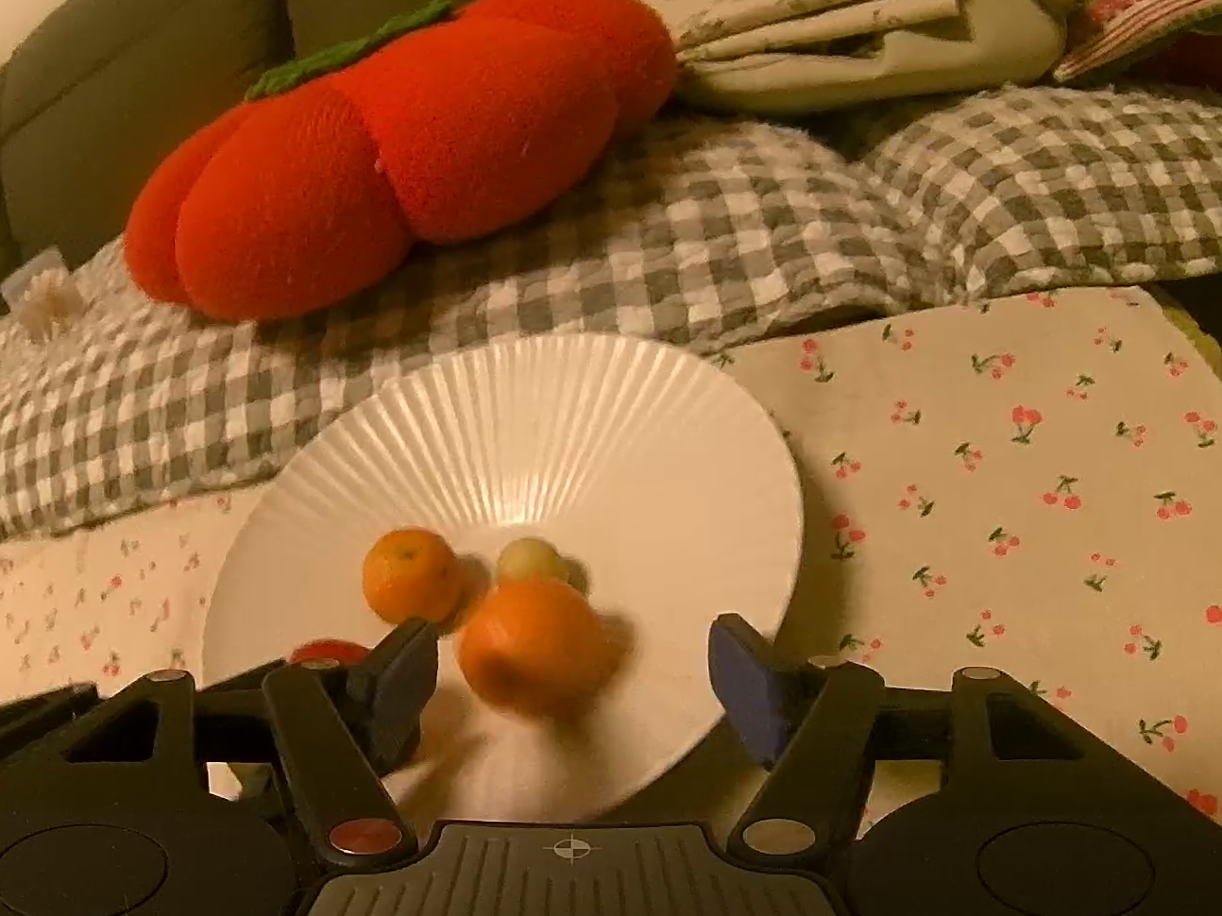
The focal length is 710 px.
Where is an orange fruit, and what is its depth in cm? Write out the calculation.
Location: (413, 573)
Endpoints: (361, 578), (462, 574)
Apparent size = √((462 - 361)² + (578 - 574)²) = 101 px
Physical size ≈ 3.6 cm
Depth = focal length × physical size / apparent size = 710 × 3.6 / 101 = 25.3 cm
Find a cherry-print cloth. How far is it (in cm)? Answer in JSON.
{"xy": [1037, 492], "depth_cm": 20.9}
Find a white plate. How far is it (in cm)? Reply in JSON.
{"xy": [618, 449], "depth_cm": 26.1}
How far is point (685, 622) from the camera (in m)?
0.200
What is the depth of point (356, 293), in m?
0.332
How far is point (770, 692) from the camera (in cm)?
9.8
